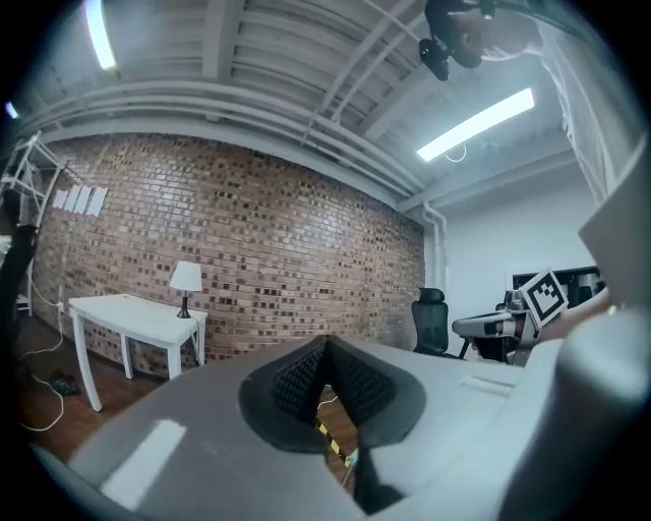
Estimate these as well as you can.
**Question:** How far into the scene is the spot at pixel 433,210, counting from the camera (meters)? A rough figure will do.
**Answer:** 1.9

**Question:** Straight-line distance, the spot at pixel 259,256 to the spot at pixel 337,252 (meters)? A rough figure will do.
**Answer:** 0.8

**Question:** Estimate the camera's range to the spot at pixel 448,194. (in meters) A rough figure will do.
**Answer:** 1.7

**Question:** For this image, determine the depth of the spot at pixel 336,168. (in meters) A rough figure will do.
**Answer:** 1.8

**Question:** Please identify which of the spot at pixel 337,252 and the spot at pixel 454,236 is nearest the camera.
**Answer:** spot at pixel 337,252

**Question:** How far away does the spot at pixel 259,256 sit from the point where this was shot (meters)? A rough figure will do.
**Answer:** 1.3

